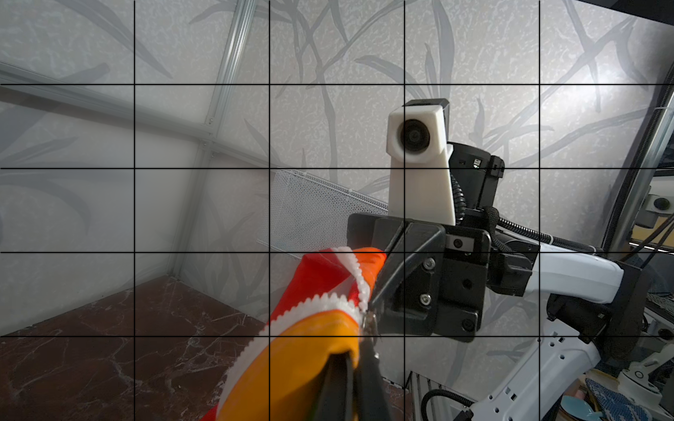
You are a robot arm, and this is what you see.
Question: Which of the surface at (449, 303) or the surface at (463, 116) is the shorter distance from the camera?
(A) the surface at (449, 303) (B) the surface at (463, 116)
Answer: A

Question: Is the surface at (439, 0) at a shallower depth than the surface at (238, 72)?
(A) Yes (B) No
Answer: A

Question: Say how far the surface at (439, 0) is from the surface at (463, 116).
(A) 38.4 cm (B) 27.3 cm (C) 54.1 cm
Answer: B

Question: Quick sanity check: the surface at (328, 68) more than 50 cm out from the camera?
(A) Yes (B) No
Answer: A

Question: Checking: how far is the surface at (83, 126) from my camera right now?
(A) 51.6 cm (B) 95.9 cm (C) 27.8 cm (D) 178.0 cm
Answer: A

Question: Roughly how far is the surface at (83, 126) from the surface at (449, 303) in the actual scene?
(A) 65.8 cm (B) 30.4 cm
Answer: A

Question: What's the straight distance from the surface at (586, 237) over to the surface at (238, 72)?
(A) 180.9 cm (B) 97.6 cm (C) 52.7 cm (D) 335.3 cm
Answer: B

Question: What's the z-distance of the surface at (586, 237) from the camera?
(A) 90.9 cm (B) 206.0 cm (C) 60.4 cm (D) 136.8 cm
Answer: C

